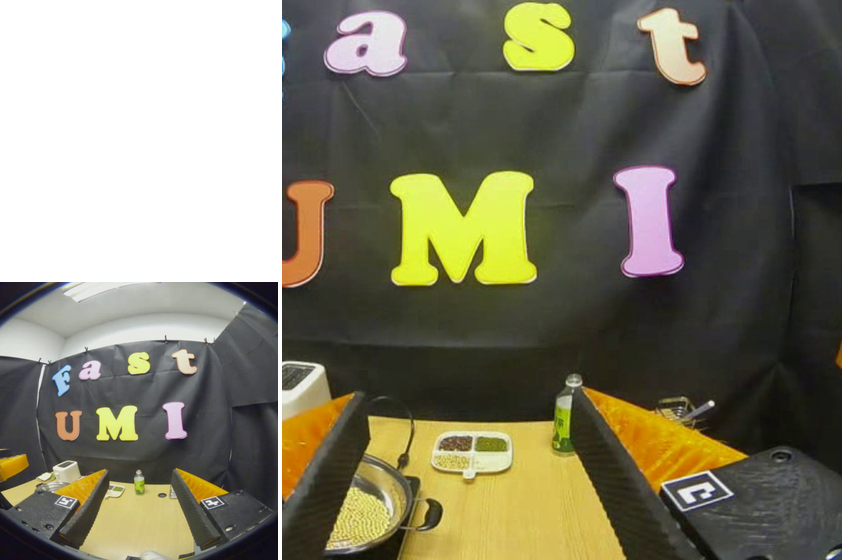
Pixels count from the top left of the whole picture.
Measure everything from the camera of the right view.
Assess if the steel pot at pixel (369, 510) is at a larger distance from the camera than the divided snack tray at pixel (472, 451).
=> No.
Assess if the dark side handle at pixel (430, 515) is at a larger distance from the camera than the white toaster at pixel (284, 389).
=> No.
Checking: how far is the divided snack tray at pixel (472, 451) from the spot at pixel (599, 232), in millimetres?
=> Best guess: 608 mm.
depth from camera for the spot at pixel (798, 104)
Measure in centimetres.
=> Roughly 81.5 cm.
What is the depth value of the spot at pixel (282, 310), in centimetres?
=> Maybe 78.3 cm.
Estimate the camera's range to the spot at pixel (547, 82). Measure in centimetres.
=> I'd say 87.0 cm.
